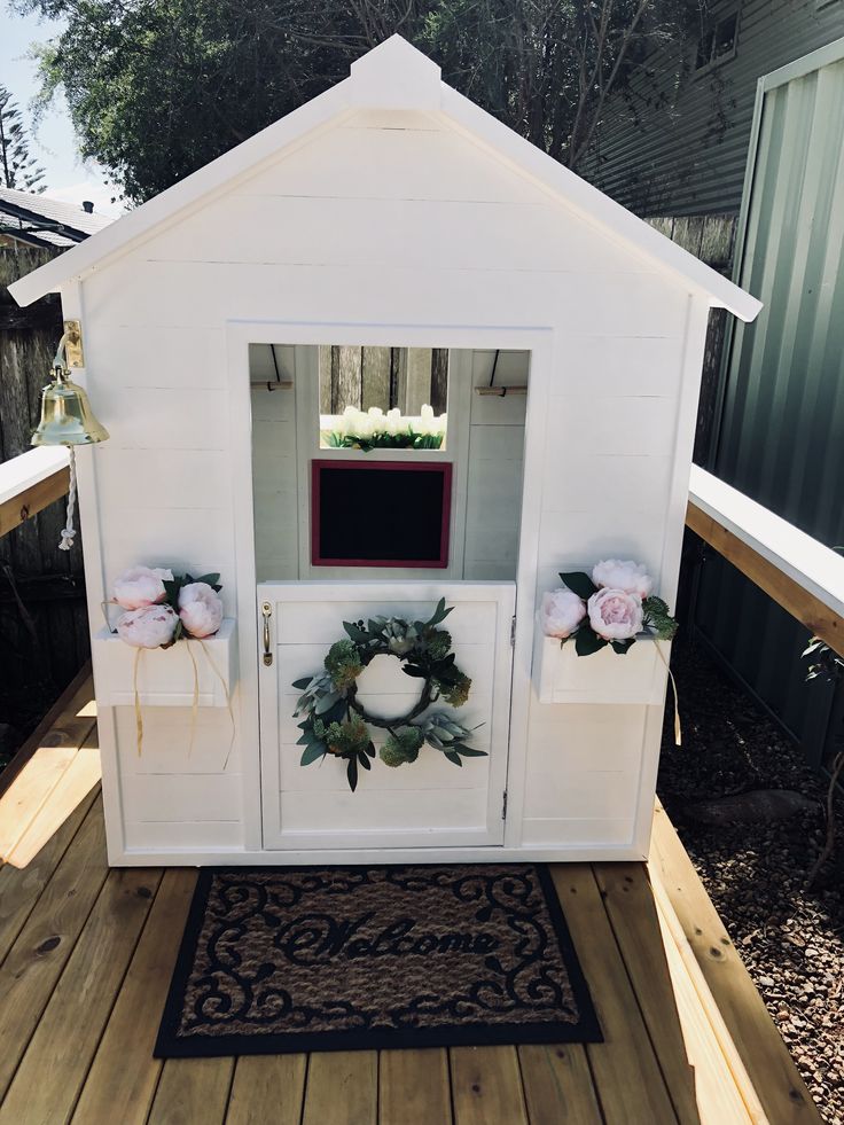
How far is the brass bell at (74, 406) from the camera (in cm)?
226.0
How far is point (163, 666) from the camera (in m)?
2.50
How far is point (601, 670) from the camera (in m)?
2.57
